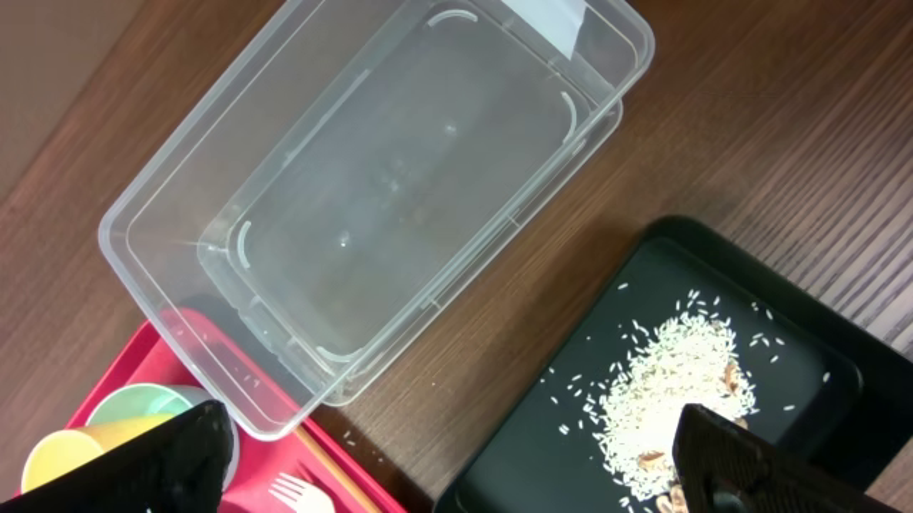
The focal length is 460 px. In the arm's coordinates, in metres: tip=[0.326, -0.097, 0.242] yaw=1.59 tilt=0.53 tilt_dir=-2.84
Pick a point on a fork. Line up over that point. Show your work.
Fork: pixel (293, 490)
Going straight down, the gripper lands at: (509, 329)
Offset right in the picture ≈ -0.169 m
Offset up in the picture ≈ -0.130 m
Picture right, in the arm's axes = (cos(yaw), sin(yaw)) = (cos(1.59), sin(1.59)) = (-0.019, 1.000)
Picture up, in the arm's axes = (-sin(yaw), cos(yaw)) = (-1.000, -0.019)
Move = offset right × picture right + offset up × picture up = -0.169 × (-0.019, 1.000) + (-0.130) × (-1.000, -0.019) = (0.133, -0.167) m
Target = tip + move = (0.326, -0.097) + (0.133, -0.167) = (0.459, -0.264) m
Length of the move = √(0.133² + (-0.167)²) = 0.213 m
Lined up to begin with (within 0.02 m)? 0.213 ≥ 0.02, so no
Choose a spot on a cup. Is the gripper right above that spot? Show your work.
Cup: pixel (67, 448)
Going straight down, the gripper lands at: (509, 329)
Offset right in the picture ≈ -0.286 m
Offset up in the picture ≈ -0.079 m
Picture right, in the arm's axes = (cos(yaw), sin(yaw)) = (cos(1.59), sin(1.59)) = (-0.019, 1.000)
Picture up, in the arm's axes = (-sin(yaw), cos(yaw)) = (-1.000, -0.019)
Move = offset right × picture right + offset up × picture up = -0.286 × (-0.019, 1.000) + (-0.079) × (-1.000, -0.019) = (0.084, -0.284) m
Target = tip + move = (0.326, -0.097) + (0.084, -0.284) = (0.410, -0.381) m
Length of the move = √(0.084² + (-0.284)²) = 0.296 m
Lined up (within 0.02 m)? 0.296 ≥ 0.02, so no
